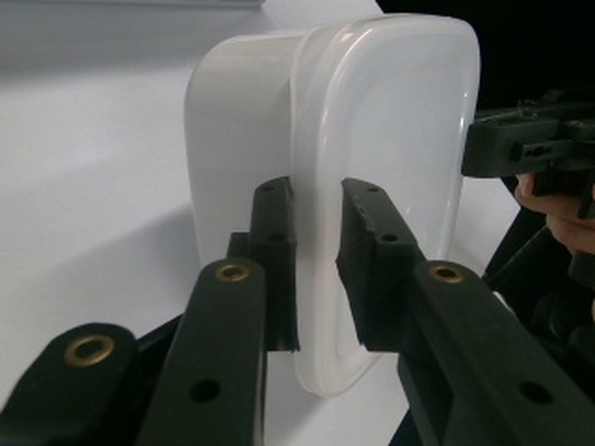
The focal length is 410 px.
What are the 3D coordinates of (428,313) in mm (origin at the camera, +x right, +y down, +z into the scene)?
(22, 15, 67)

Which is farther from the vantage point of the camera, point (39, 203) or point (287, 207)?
point (39, 203)

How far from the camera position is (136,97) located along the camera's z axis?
217mm

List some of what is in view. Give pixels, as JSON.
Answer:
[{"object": "lid", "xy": [380, 119]}]

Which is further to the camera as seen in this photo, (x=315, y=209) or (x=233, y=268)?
(x=315, y=209)

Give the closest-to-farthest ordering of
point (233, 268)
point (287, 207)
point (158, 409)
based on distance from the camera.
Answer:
point (158, 409) < point (233, 268) < point (287, 207)

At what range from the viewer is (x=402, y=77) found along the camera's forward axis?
147mm

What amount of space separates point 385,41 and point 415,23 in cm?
2.4

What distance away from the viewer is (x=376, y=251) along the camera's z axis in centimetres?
8.1

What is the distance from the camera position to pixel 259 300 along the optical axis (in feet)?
0.22

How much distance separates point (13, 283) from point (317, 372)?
0.12 m

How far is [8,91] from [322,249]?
160 millimetres

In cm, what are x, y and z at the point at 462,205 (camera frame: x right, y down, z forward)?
(16.6, -1.8, 41.0)

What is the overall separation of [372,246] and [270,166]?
5.9cm

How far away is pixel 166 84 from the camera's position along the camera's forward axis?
234mm

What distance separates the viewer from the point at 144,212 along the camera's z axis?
192 millimetres

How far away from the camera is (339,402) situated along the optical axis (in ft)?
0.71

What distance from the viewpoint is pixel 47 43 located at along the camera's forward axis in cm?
19.6
